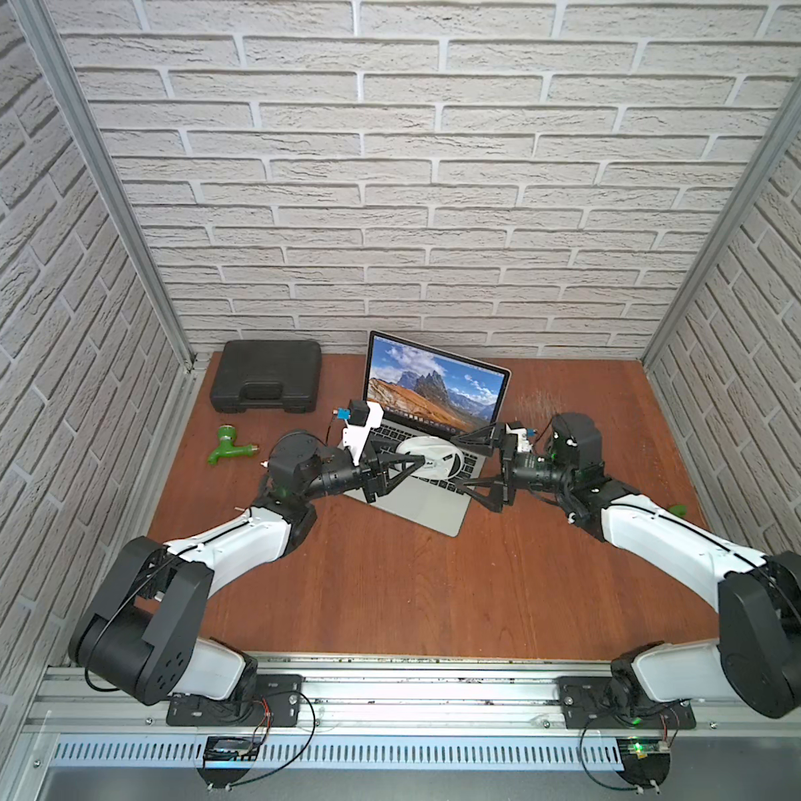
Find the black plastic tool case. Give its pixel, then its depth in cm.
(250, 370), 113.1 cm
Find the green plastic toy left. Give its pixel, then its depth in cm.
(227, 446), 103.5 cm
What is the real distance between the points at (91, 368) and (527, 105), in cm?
88.9
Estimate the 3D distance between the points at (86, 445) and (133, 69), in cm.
63.4
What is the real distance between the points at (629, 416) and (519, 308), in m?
0.36
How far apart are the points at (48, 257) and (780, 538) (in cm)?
130.5
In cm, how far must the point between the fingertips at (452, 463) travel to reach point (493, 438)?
10.2
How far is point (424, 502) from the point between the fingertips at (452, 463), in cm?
19.5
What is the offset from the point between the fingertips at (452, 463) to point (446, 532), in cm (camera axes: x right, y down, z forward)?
0.4, 14.8, 13.0
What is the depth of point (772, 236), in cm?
86.7
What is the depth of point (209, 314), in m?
1.17
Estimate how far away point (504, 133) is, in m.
0.85
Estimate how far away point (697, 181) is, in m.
0.92
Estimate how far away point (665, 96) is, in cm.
80.5
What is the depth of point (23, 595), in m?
0.72
